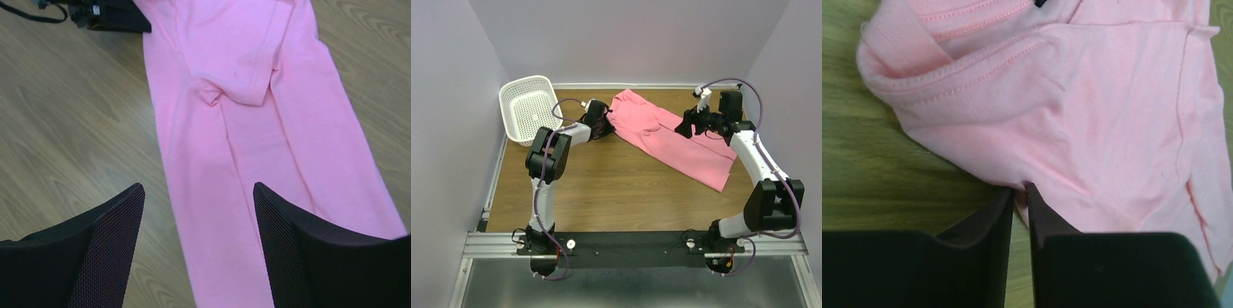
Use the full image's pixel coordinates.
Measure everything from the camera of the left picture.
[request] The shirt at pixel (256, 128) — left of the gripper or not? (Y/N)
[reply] N
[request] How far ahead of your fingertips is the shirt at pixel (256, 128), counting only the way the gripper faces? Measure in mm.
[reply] 157
